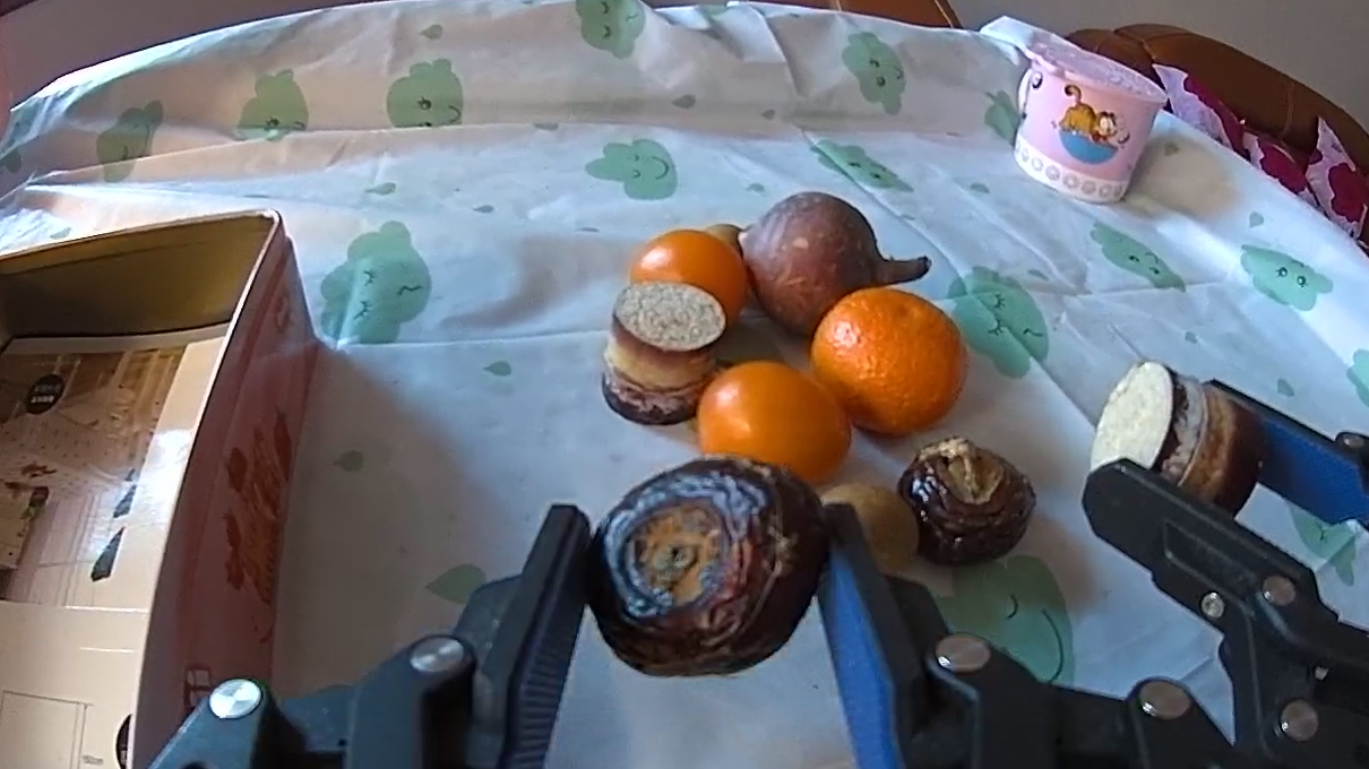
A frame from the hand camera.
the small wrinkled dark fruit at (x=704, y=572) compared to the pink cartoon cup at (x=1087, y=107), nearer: small wrinkled dark fruit
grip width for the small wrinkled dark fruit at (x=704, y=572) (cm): 3.7
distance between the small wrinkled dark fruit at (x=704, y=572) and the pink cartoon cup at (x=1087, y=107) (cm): 39.9
